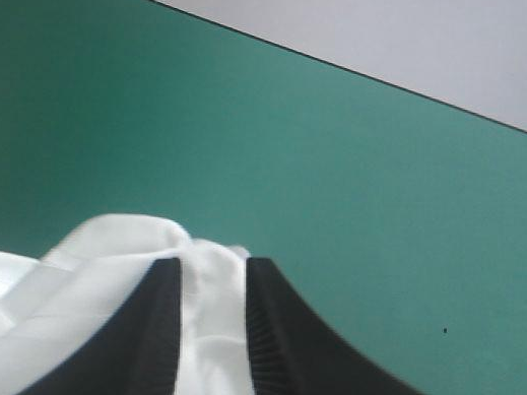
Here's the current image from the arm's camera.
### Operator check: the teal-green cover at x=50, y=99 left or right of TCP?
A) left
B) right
A

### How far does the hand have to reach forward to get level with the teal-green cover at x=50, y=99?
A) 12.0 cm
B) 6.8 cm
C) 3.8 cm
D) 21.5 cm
D

